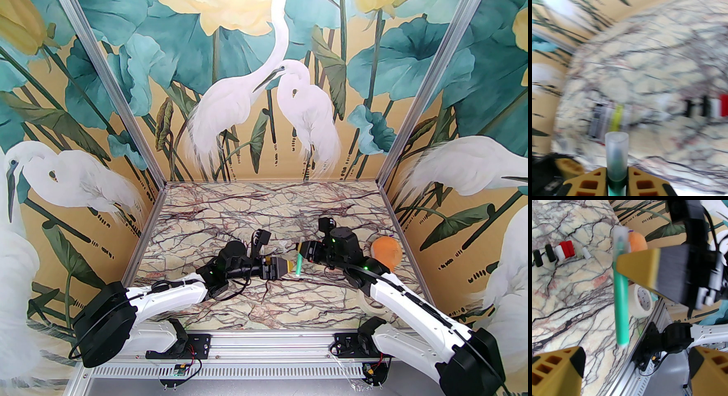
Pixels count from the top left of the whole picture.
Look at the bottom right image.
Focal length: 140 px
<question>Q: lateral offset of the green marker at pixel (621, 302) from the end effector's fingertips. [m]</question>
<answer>0.009 m to the left</answer>
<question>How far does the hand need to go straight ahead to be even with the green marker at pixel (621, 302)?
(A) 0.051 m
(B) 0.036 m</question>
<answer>(A)</answer>
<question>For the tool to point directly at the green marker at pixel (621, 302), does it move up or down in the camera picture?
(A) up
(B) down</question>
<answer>(A)</answer>
